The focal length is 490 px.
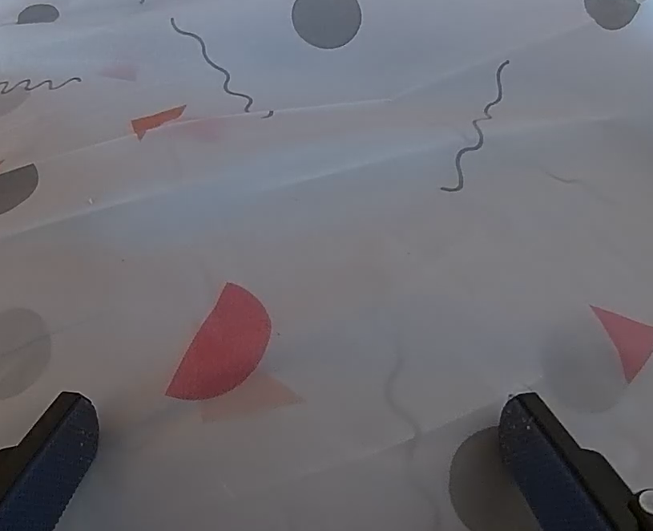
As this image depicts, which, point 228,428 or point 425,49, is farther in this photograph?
point 425,49

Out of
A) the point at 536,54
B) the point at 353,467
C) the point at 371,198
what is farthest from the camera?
the point at 536,54

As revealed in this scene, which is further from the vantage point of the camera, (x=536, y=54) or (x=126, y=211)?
(x=536, y=54)

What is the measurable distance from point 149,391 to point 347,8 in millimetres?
173

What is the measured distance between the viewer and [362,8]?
0.194 metres

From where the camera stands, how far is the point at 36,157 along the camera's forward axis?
176 millimetres

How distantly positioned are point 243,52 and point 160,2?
0.092m

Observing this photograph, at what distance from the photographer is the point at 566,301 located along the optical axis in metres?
0.139

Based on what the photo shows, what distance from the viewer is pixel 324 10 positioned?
0.646 ft

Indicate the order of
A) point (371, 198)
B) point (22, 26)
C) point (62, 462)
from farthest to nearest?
point (22, 26) > point (371, 198) > point (62, 462)

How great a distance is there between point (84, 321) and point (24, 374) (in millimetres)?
24

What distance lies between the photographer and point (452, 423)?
4.45 inches

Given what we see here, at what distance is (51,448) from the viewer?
0.263ft

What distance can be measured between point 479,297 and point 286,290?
0.056m

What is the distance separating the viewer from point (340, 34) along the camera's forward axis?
200 millimetres

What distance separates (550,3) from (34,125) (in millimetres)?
242

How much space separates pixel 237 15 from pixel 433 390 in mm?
180

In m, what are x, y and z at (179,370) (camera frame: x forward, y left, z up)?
(0.119, 0.037, -0.027)

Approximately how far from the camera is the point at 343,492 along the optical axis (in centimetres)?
10.2

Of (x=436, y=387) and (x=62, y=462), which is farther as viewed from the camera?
(x=436, y=387)

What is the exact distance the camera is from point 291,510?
0.098 m

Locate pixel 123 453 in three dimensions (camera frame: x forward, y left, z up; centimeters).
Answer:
(10.3, 4.7, -4.5)

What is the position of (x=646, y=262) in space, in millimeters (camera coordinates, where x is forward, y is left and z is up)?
(150, -115, 0)
